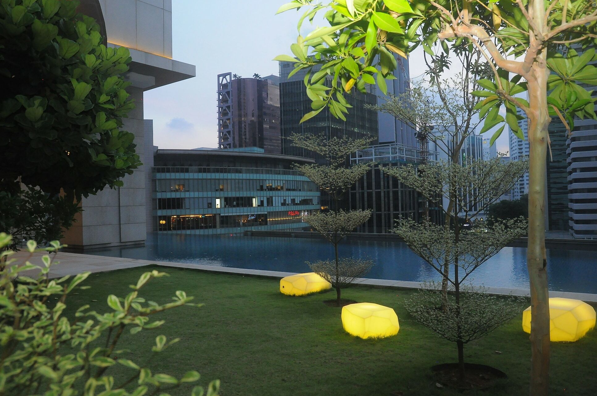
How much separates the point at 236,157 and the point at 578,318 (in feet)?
219

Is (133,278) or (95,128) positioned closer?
(95,128)

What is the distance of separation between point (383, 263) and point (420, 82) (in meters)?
9.27

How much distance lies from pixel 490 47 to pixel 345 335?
217 inches

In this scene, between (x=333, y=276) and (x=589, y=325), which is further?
(x=333, y=276)

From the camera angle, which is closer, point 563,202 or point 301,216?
point 301,216

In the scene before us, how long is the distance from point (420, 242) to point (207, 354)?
3622mm

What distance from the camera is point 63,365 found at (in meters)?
1.45

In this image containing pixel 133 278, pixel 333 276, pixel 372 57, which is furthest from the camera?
pixel 133 278

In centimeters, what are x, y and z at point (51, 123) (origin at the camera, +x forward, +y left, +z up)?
(447, 259, 78)

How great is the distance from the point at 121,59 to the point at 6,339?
16.1 ft

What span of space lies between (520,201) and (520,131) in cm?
6039

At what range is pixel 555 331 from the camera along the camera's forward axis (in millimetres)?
6517

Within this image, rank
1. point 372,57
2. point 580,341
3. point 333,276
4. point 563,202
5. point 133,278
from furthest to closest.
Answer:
1. point 563,202
2. point 133,278
3. point 333,276
4. point 580,341
5. point 372,57

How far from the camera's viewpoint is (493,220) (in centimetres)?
671

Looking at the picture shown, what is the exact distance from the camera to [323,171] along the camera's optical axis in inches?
444

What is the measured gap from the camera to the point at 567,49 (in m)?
3.02

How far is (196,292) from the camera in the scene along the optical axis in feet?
35.9

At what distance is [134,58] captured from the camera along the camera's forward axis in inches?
846

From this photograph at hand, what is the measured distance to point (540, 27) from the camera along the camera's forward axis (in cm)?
258

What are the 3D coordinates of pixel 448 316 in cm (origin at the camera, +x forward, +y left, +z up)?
(549, -193, -154)

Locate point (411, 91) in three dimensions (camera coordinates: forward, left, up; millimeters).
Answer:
(8979, -2391, 2237)

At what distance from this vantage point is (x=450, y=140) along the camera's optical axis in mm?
9102
